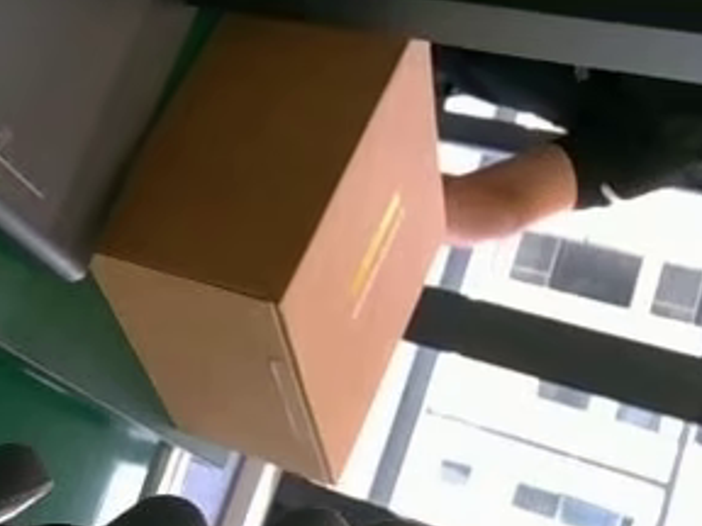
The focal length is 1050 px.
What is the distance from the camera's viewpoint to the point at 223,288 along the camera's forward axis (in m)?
0.52

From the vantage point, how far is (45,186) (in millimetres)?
447

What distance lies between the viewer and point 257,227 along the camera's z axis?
0.53m

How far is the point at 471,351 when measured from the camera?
361.3 cm

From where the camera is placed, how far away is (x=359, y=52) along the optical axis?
57.5cm

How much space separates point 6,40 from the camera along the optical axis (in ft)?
1.30

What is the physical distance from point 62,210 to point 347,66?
0.602 ft

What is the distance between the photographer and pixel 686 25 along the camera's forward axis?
0.43 m

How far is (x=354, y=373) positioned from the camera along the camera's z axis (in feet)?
2.16

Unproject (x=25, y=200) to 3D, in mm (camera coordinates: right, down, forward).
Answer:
(-140, -27, 437)

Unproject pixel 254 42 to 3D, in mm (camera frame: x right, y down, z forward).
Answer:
(-54, -121, 577)

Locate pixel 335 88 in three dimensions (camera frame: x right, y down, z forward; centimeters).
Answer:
(-1.0, -9.3, 56.4)

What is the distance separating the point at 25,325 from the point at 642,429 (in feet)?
10.24

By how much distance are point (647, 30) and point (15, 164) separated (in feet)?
0.85

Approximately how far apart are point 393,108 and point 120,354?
215mm

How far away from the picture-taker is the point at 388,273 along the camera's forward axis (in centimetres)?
66.4
